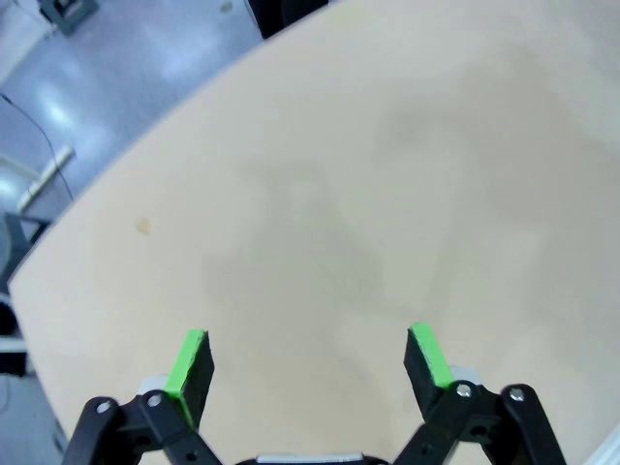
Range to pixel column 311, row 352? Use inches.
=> 12in.
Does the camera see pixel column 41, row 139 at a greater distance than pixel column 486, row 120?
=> Yes.
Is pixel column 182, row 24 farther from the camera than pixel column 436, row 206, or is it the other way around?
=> pixel column 182, row 24
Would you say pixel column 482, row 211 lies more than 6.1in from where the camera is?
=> Yes.
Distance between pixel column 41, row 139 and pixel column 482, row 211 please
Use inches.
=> 91in
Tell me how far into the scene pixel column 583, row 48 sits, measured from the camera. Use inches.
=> Roughly 13in from the viewpoint.
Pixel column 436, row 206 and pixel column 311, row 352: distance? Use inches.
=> It's about 7in.
